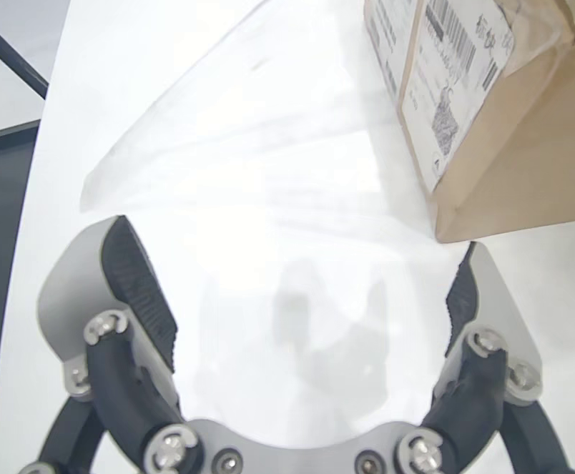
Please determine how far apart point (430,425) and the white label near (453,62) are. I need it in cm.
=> 15.4 centimetres
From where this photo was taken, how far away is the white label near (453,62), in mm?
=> Approximately 153 millimetres.
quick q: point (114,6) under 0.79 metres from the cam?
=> Yes.
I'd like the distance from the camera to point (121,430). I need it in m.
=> Point (121,430) sits about 0.068 metres away.
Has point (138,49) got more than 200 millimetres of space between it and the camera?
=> Yes.
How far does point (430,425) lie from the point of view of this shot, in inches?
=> Approximately 2.7 inches.
